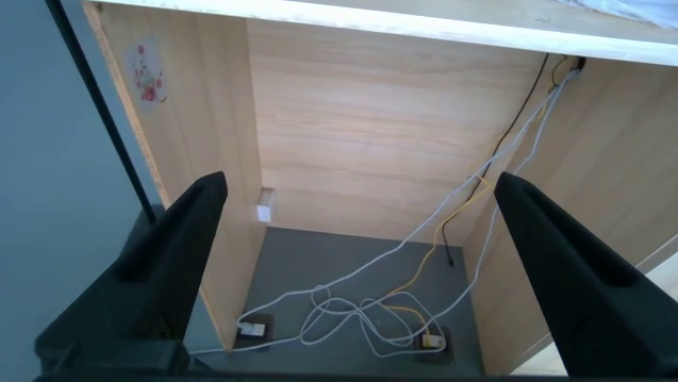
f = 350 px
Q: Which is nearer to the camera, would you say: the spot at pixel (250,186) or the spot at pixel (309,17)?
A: The spot at pixel (309,17).
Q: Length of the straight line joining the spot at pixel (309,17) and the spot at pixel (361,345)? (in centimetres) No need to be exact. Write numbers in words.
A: Ninety-five centimetres.
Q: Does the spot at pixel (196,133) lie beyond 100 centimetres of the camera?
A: No.
